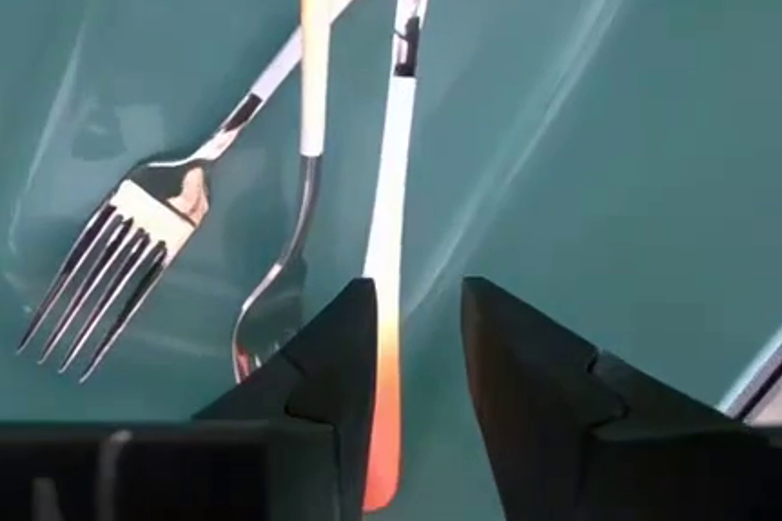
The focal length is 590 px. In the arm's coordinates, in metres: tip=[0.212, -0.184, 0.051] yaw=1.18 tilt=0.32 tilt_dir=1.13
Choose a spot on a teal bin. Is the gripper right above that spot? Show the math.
Teal bin: pixel (557, 104)
Where the gripper would land: (353, 201)
Gap right in the image ≈ 0.057 m
Gap up in the image ≈ 0.022 m
Image right, in the arm's axes = (cos(yaw), sin(yaw)) = (cos(1.18), sin(1.18)) = (0.381, 0.925)
Image up, in the arm's axes = (-sin(yaw), cos(yaw)) = (-0.925, 0.381)
Move = gap right · image right + gap up · image up = 0.057 · (0.381, 0.925) + 0.022 · (-0.925, 0.381) = (0.001, 0.061) m
New position = tip + move = (0.212, -0.184) + (0.001, 0.061) = (0.213, -0.123) m
Distance to move = √(0.001² + 0.061²) = 0.061 m
Lined up (within 0.02 m)? 0.061 ≥ 0.02, so no
